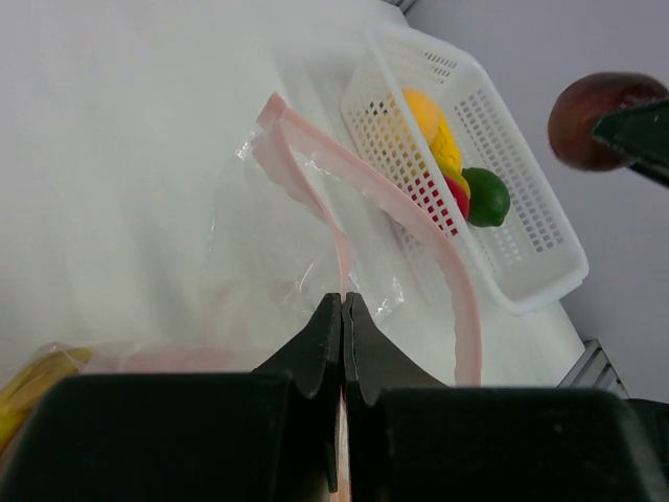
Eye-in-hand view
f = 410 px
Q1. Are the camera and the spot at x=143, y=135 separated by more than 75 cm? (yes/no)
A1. No.

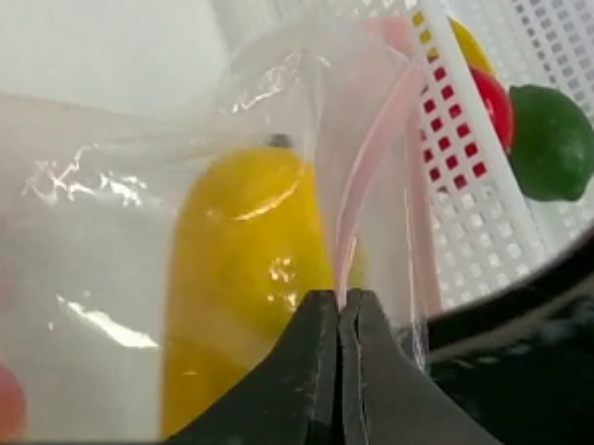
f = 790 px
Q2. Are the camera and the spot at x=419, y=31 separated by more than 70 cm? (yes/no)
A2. No.

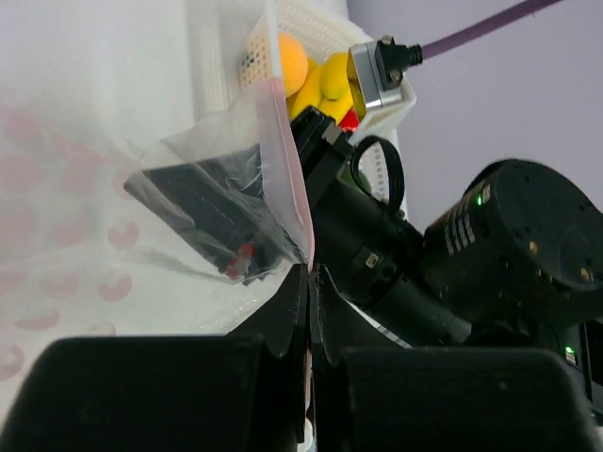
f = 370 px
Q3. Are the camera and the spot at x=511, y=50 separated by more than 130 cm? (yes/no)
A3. No.

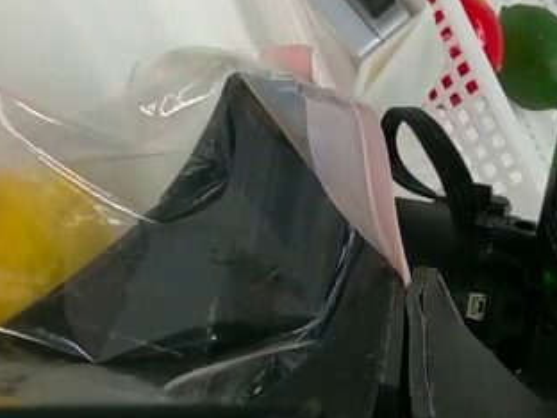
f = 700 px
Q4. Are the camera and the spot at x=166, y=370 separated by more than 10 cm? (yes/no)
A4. Yes.

